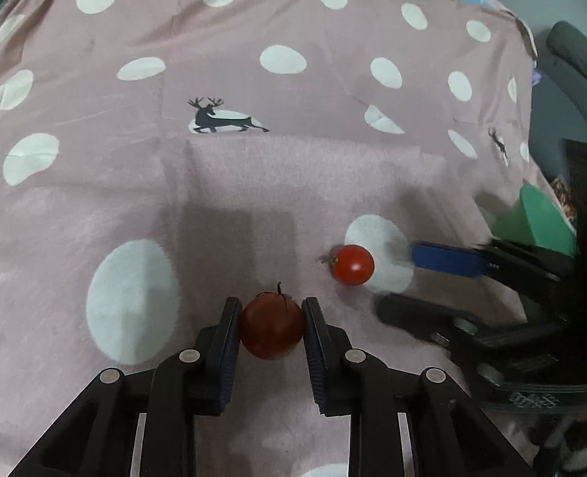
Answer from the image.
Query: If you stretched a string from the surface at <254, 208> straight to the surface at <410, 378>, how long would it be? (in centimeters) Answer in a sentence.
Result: A straight line from the surface at <254, 208> to the surface at <410, 378> would be 14.9 cm long.
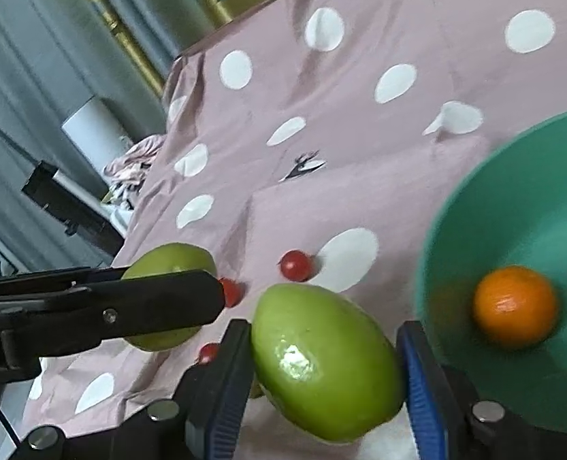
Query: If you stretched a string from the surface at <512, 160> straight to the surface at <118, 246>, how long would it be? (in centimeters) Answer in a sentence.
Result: A straight line from the surface at <512, 160> to the surface at <118, 246> would be 161.5 cm long.
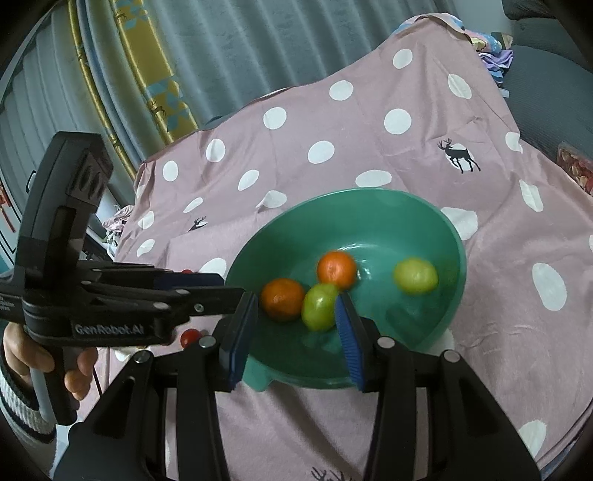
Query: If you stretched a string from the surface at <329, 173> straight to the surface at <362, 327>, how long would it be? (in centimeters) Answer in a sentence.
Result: A straight line from the surface at <329, 173> to the surface at <362, 327> would be 41.1 cm long.
